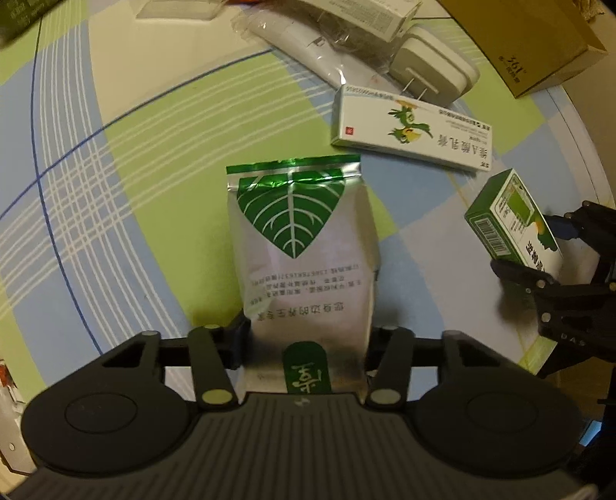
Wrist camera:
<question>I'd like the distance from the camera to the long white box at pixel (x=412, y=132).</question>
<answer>The depth is 17.9 cm.</answer>
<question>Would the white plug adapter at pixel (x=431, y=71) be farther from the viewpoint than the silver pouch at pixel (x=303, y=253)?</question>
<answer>yes</answer>
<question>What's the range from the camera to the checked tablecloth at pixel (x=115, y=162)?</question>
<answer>Estimated at 17.3 cm.</answer>
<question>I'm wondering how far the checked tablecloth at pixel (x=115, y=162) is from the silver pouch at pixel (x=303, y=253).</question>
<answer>Close to 16.7 cm.</answer>
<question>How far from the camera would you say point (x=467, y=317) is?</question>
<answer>The depth is 20.4 cm.</answer>
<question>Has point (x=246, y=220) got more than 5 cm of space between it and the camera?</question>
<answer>yes</answer>
